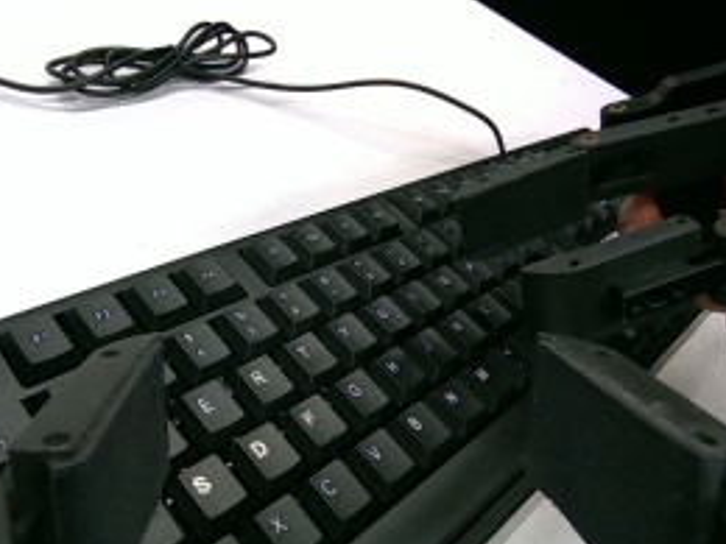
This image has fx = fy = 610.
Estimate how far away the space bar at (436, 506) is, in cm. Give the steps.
Physical size ~ 1.6 cm
Edges: (419, 489), (463, 532)
Size in pixels = sqrt((463 - 419)**2 + (532 - 489)**2) = 62 px
Depth = focal length * physical size / size in pixels = 610 * 1.6 / 62 = 15.7 cm
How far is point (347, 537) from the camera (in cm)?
15.8
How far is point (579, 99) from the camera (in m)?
0.48
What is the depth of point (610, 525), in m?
0.08
